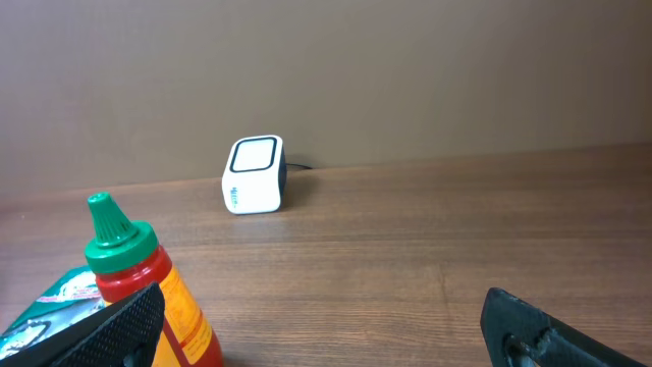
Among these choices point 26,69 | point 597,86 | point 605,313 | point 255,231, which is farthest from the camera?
point 26,69

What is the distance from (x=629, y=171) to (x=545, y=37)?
0.236m

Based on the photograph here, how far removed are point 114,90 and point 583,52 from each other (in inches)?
31.60

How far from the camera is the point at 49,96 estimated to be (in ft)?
2.077

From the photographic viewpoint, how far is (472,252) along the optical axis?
375 millimetres

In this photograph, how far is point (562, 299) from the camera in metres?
0.302

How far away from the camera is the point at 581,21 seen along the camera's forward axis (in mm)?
491

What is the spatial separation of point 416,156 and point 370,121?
109mm

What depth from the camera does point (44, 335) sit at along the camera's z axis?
0.323 meters

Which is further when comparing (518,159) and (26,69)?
(26,69)

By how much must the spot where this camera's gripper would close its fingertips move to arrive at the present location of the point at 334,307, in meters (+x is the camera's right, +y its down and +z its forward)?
(0.012, 0.090, 0.235)

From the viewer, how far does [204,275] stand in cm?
39.9

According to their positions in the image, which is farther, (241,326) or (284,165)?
(284,165)

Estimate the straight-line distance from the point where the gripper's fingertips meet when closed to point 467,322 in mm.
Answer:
253

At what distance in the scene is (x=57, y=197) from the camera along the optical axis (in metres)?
0.699

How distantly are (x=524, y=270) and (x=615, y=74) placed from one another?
0.406 metres

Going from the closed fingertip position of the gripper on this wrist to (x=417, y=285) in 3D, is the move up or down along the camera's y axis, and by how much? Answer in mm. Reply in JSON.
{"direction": "down", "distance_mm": 72}

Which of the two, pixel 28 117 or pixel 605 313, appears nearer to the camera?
pixel 605 313

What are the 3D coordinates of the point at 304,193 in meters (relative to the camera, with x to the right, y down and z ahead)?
(-0.032, 0.018, 0.558)

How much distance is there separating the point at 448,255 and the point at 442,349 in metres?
0.125

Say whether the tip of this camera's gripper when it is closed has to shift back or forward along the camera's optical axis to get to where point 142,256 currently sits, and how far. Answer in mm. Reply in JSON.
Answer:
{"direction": "forward", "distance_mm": 119}

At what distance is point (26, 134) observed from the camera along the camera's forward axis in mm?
676

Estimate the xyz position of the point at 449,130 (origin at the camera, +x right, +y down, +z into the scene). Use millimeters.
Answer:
(225, -91, 585)

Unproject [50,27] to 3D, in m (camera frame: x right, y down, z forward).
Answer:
(-0.477, -0.272, 0.573)

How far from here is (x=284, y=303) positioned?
1.125ft

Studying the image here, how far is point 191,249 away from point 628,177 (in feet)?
2.058

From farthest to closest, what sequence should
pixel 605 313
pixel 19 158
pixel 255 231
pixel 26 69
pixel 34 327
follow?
1. pixel 19 158
2. pixel 26 69
3. pixel 255 231
4. pixel 34 327
5. pixel 605 313
